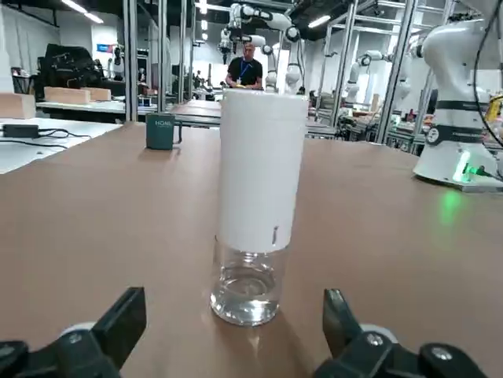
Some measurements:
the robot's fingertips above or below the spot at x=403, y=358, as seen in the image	Above.
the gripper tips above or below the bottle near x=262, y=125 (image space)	Below.
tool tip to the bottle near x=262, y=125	10.7 centimetres.
